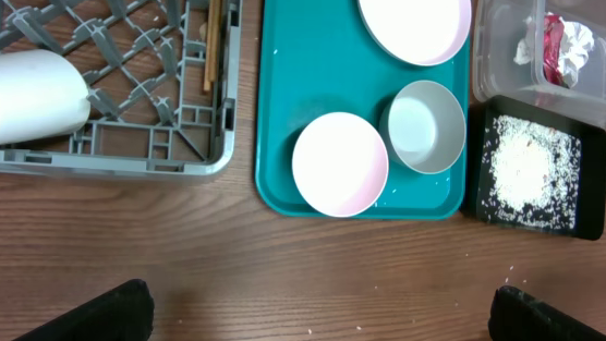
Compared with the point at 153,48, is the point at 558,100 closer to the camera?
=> no
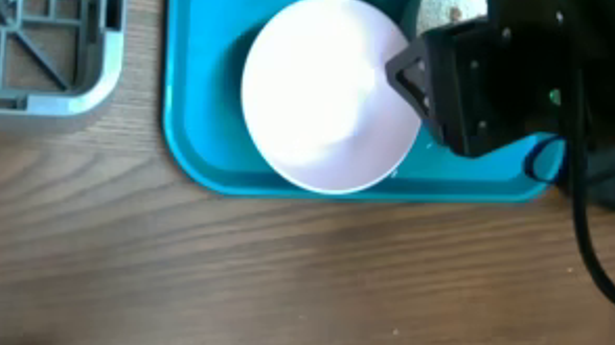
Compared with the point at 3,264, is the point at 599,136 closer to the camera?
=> yes
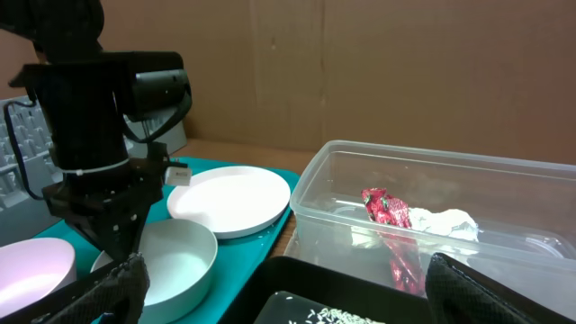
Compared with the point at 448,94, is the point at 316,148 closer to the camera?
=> no
